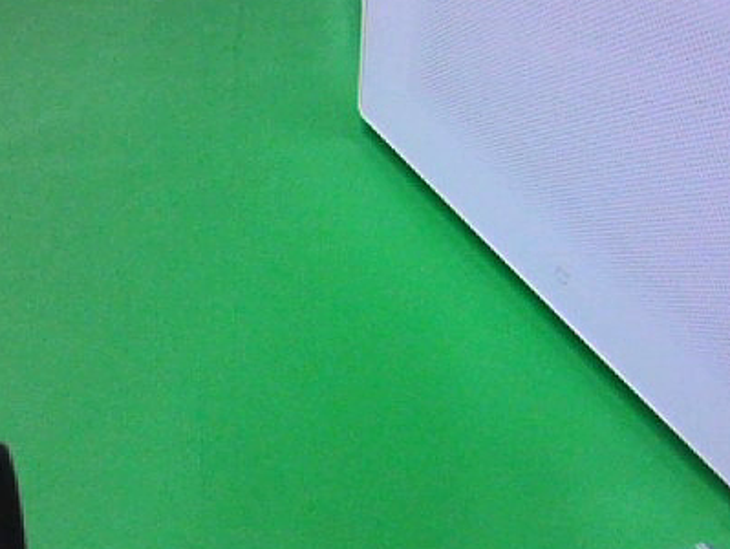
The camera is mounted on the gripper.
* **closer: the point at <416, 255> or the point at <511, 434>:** point at <511, 434>
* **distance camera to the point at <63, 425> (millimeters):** 418
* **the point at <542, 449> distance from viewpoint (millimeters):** 414
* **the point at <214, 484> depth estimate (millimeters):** 399
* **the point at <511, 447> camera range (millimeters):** 414
